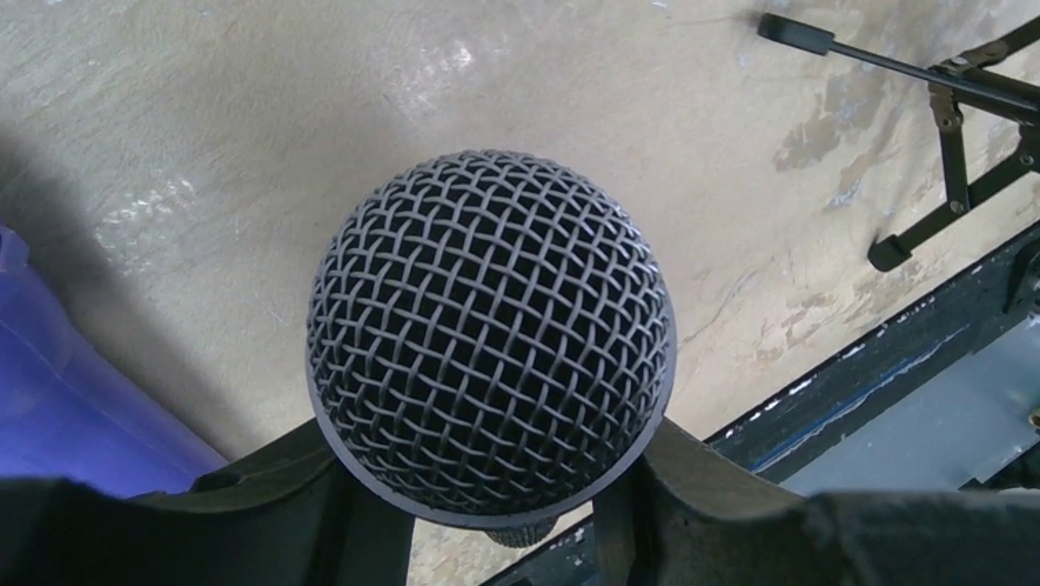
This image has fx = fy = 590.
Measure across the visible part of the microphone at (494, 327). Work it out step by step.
True size ~ 4.9 cm
Edges: (436, 521), (546, 160)
Size in the image = sqrt((546 - 436)**2 + (521 - 160)**2) = 377 px
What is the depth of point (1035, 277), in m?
0.436
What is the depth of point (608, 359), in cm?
6.7
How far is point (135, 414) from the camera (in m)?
0.147
